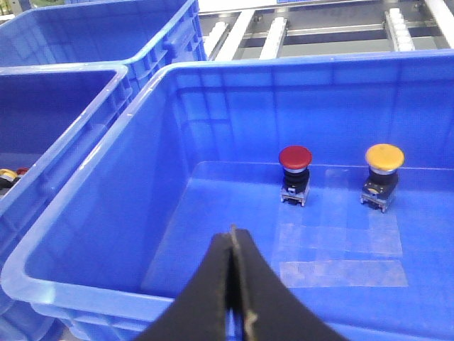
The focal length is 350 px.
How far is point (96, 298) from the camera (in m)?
0.21
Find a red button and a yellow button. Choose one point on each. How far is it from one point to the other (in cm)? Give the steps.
Red button: at (294, 156), depth ≈ 41.2 cm
Yellow button: at (384, 156), depth ≈ 38.2 cm
Gap across the image ≈ 9.1 cm
Depth gap = 41.2 - 38.2 = 3.0 cm
Straight-line distance = sqrt(gap across the image^2 + depth gap^2) = sqrt(9.1^2 + 3.0^2) = 9.6 cm
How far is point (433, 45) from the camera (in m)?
0.85
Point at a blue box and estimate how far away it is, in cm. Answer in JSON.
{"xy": [185, 167], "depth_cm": 50.9}
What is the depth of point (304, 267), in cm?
38.6
